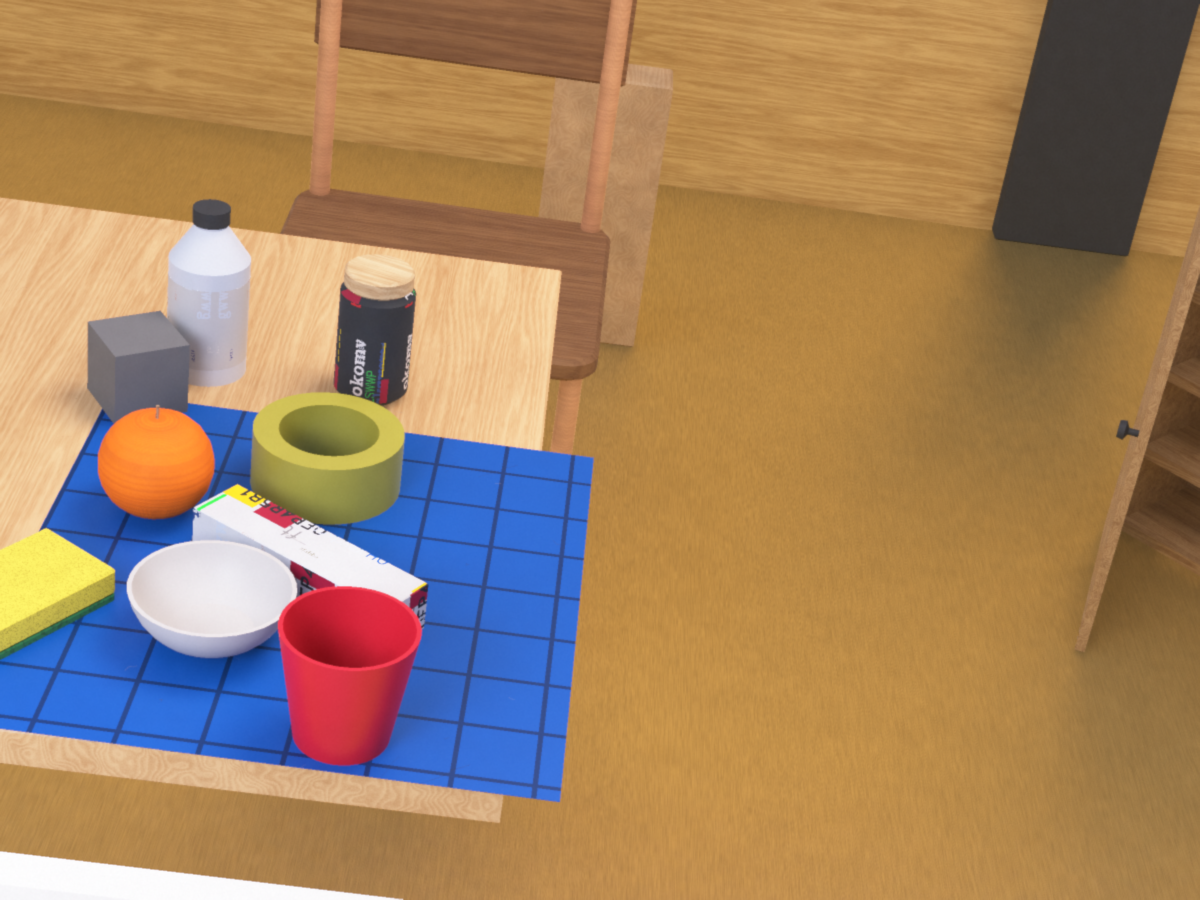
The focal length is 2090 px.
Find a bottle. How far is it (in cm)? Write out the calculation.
Position in the image: (211, 295)
Opposite edges: (205, 386), (211, 199)
Apparent size = sqrt((211 - 205)^2 + (386 - 199)^2) = 187 px
Real size ≈ 15.4 cm
Distance from the camera = focal length * real size / apparent size = 2090 * 15.4 / 187 = 172.1 cm
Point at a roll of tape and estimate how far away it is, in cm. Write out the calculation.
Position in the image: (327, 477)
Opposite edges: (252, 452), (401, 464)
Apparent size = sqrt((401 - 252)^2 + (464 - 452)^2) = 149 px
Real size ≈ 11.1 cm
Distance from the camera = focal length * real size / apparent size = 2090 * 11.1 / 149 = 155.7 cm
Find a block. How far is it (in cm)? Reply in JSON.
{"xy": [137, 364], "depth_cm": 162.5}
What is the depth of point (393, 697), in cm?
130.8
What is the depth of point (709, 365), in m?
3.599
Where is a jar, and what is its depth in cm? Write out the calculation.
Position in the image: (375, 328)
Opposite edges: (337, 326), (412, 332)
Apparent size = sqrt((412 - 337)^2 + (332 - 326)^2) = 75 px
Real size ≈ 6.1 cm
Distance from the camera = focal length * real size / apparent size = 2090 * 6.1 / 75 = 170.0 cm
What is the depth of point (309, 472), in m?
1.536
